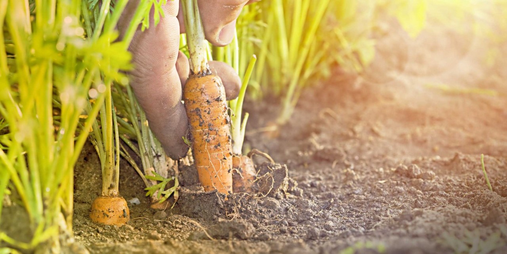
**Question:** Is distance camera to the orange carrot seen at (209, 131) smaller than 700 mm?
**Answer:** yes

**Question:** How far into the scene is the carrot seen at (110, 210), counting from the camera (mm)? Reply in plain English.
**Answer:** As far as I can tell, the carrot seen at (110, 210) is 307 mm from the camera.

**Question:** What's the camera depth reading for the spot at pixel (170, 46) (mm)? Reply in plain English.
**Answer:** In this image, the depth of the spot at pixel (170, 46) is roughly 303 mm.

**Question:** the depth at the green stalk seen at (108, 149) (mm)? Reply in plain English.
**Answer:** The depth of the green stalk seen at (108, 149) is 303 mm.

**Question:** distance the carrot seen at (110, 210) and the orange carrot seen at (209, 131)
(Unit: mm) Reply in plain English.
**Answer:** As the crow flies, the carrot seen at (110, 210) to the orange carrot seen at (209, 131) is 67 mm.

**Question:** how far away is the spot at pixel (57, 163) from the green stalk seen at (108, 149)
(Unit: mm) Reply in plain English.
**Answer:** Going straight from the green stalk seen at (108, 149) to the spot at pixel (57, 163) covers 55 mm.

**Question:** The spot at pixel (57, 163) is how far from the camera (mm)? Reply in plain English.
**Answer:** The distance from the camera to the spot at pixel (57, 163) is 249 mm.

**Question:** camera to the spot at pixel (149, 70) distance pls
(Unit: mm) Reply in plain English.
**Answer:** From the lens, the spot at pixel (149, 70) is about 304 mm away.

